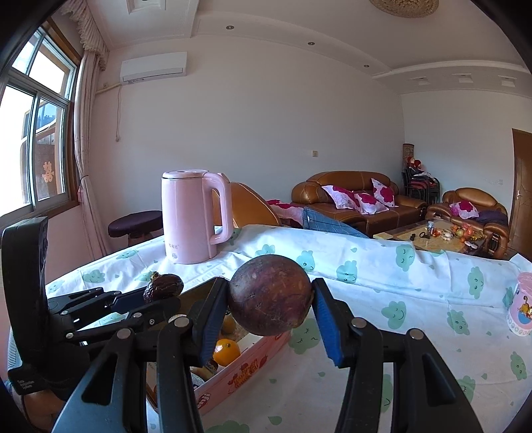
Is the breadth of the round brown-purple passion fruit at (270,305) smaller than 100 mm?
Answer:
yes
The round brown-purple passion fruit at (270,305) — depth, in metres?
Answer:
0.097 m
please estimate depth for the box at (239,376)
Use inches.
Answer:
6.8 in
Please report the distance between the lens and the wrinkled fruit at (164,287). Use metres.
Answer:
0.160 m
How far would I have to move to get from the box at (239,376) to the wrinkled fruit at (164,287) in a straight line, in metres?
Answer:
0.121 m
